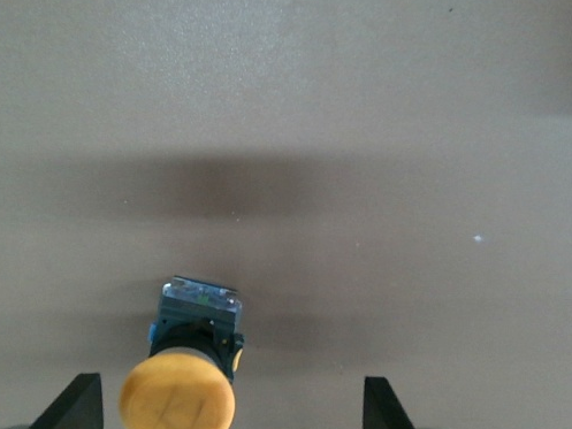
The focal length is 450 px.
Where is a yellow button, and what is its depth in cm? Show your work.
Location: (177, 401)
Edges: (120, 401), (234, 407)
Size in the image = √((234 - 120)² + (407 - 401)²) = 114 px
True size ≈ 3.7 cm
Depth = focal length × true size / size in the image = 450 × 3.7 / 114 = 14.6 cm
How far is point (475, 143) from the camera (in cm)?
20.8
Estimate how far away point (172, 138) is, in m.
0.201
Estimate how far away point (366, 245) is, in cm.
21.8
